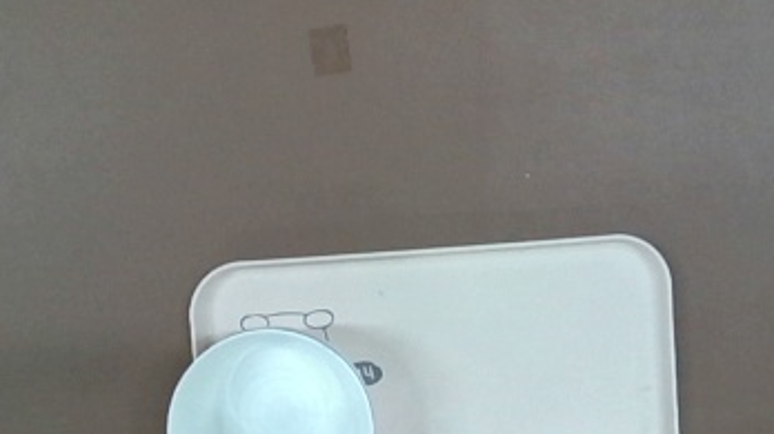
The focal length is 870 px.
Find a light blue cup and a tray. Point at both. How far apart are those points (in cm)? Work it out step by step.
Light blue cup: pixel (272, 419), depth ≈ 54.2 cm
Tray: pixel (514, 363), depth ≈ 55.8 cm
Difference across the image ≈ 15.7 cm
Depth difference = 55.8 − 54.2 = 1.6 cm
Total distance = √(difference across the image² + depth difference²) = √(15.7² + 1.6²) = 15.8 cm
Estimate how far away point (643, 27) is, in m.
0.548
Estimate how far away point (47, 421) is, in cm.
55.3
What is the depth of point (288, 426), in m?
0.542
